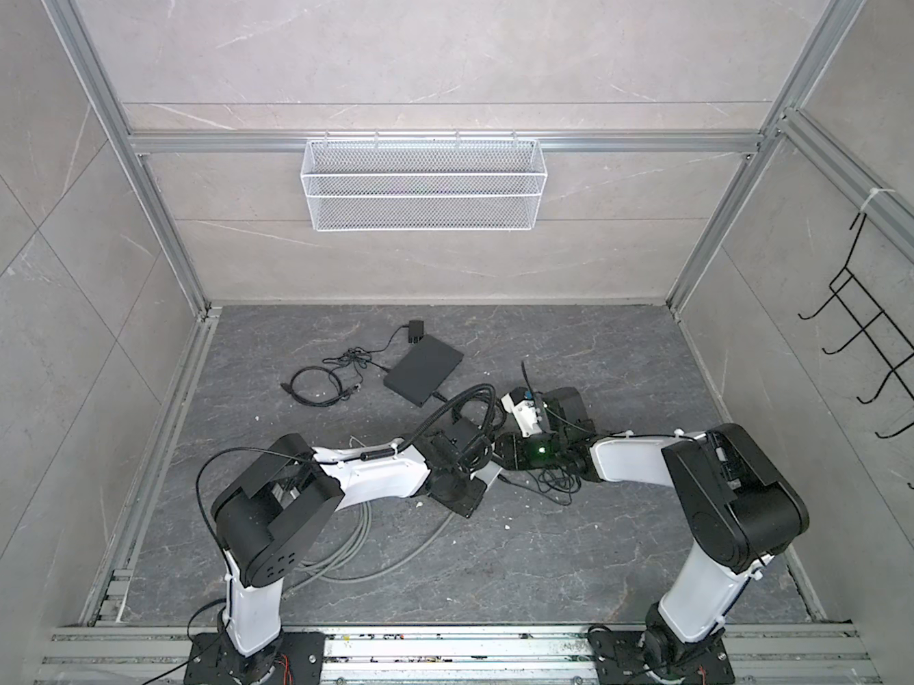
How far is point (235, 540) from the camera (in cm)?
48.6
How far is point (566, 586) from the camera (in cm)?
82.0
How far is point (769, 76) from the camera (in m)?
0.871
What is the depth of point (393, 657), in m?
0.766
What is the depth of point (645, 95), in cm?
89.7
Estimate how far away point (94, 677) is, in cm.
73.8
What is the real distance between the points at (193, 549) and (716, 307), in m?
1.195
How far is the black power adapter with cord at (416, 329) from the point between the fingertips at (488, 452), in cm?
35.4
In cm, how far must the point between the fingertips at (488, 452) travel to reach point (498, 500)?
8.8
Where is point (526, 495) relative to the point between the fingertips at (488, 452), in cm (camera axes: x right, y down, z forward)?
6.4, 7.0, -3.9
